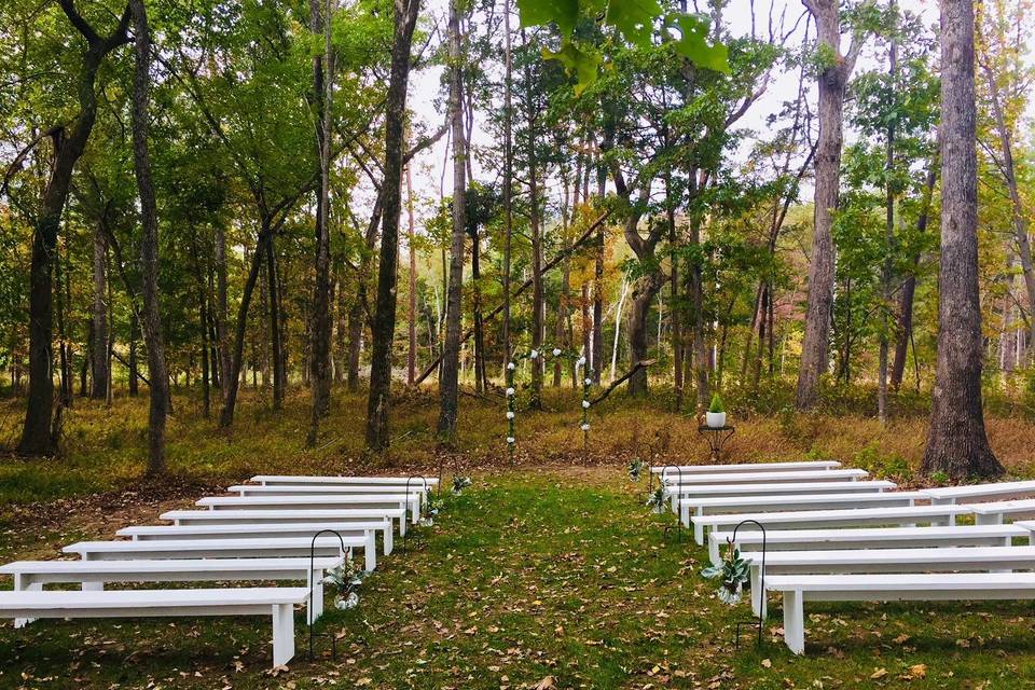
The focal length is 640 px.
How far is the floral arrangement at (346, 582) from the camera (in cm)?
467.6
